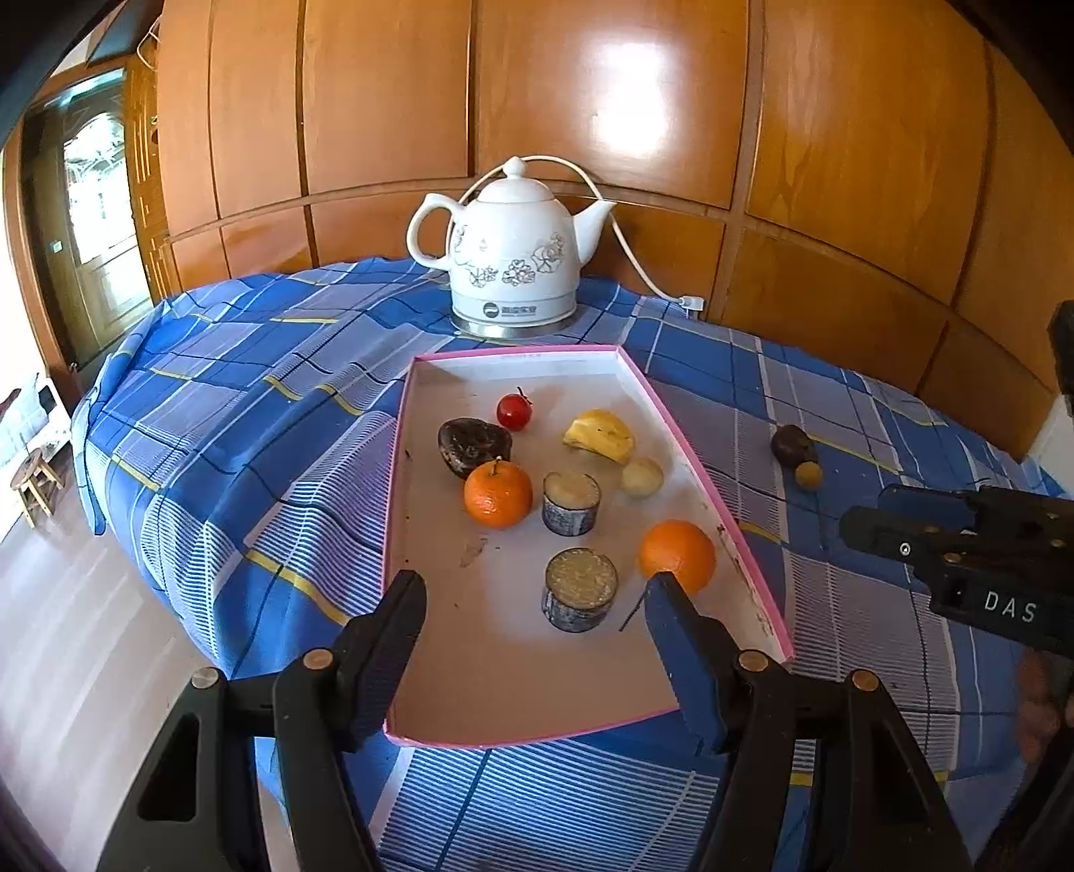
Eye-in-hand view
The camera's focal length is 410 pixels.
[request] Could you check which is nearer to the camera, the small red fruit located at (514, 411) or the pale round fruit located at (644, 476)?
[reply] The pale round fruit
